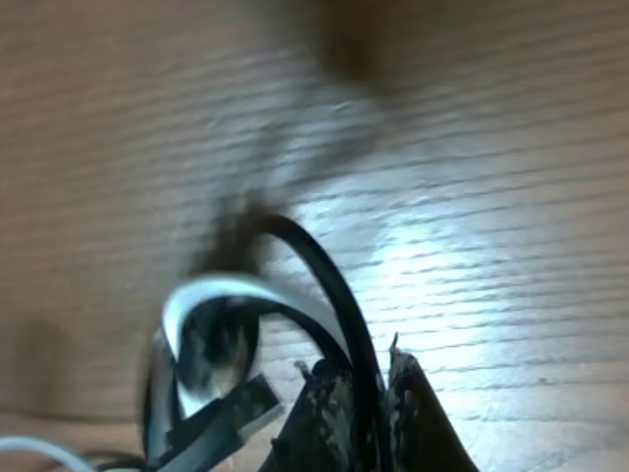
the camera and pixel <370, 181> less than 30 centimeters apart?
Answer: yep
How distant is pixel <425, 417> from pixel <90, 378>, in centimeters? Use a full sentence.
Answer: distance from pixel <90, 378> to pixel <425, 417> is roughly 14.3 centimeters
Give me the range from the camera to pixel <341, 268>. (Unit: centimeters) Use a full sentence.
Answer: The distance between the lens and pixel <341, 268> is 15.4 centimeters.
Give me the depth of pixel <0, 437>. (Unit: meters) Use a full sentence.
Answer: In camera coordinates, pixel <0, 437> has a depth of 0.207 meters.
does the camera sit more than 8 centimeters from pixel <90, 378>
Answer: yep
